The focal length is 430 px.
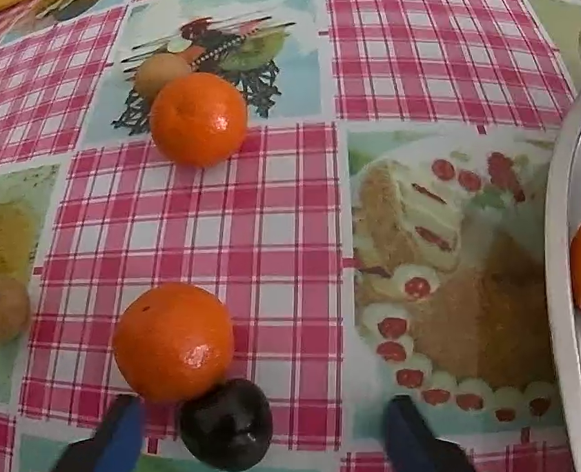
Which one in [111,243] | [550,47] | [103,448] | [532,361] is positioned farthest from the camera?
[550,47]

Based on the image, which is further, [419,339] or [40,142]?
[40,142]

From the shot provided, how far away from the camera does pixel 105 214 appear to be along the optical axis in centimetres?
16.5

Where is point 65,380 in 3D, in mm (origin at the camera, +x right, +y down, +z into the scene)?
(-83, 52, 134)

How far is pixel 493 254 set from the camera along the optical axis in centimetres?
13.9

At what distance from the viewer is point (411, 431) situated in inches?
3.54

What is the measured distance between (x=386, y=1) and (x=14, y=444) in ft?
0.910

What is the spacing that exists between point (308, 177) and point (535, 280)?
0.303ft

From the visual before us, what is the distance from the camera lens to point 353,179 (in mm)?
157

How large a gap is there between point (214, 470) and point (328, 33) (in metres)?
0.199

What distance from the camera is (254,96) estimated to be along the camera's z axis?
0.183 meters

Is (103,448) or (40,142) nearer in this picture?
(103,448)

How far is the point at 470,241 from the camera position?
5.59 inches

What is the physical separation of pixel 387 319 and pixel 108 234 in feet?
0.366

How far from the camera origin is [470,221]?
14.5 cm

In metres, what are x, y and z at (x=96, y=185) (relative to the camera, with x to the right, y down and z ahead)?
(-0.085, -0.024, 0.173)

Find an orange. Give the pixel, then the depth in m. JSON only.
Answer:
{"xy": [174, 341], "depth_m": 0.108}

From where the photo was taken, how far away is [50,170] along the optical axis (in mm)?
181
